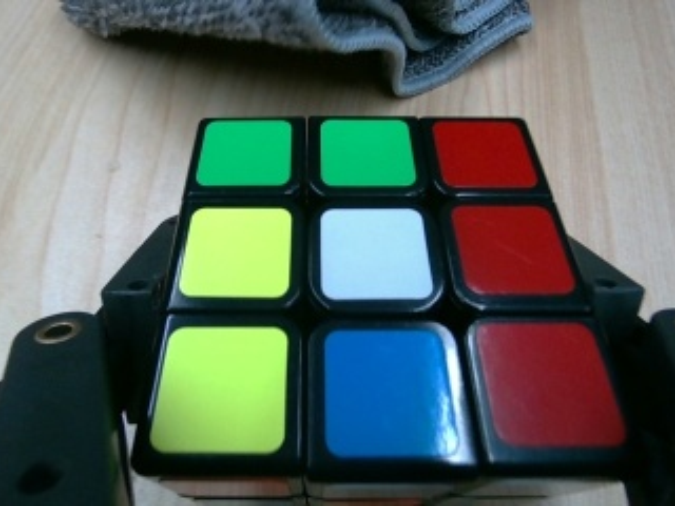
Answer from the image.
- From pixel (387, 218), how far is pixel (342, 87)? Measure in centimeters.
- About 10.0 cm
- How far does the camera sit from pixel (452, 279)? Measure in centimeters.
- About 7.1 cm
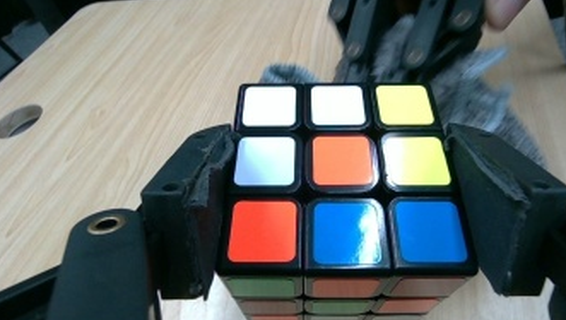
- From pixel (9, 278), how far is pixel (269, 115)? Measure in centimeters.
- About 26.6 cm
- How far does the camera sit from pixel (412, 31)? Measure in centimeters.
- About 15.2 cm
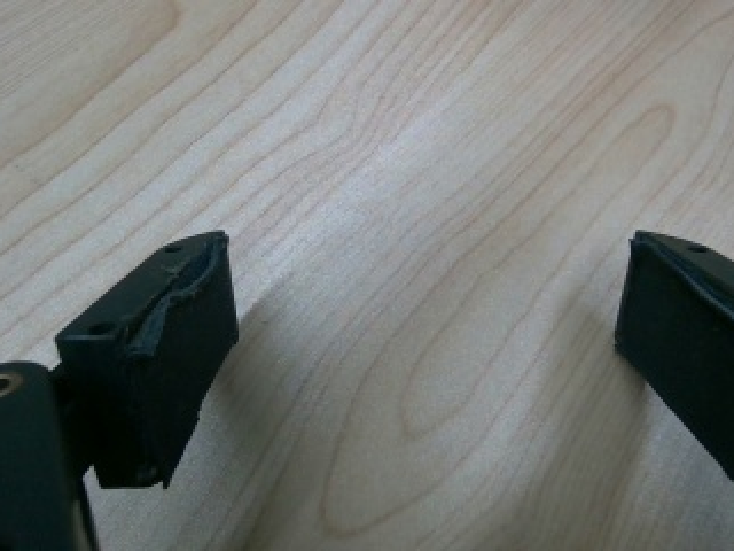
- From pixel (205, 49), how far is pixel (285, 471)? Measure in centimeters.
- About 11.1 cm
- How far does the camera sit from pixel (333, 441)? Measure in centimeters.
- About 9.3 cm
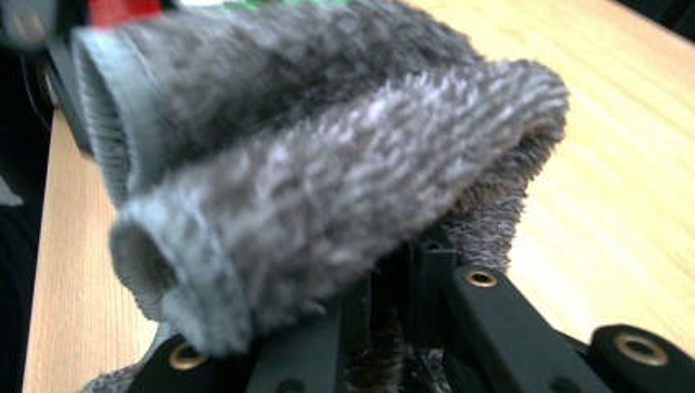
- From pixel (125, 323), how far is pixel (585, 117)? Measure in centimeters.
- About 34.8 cm
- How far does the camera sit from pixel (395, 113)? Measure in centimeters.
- About 7.0 cm
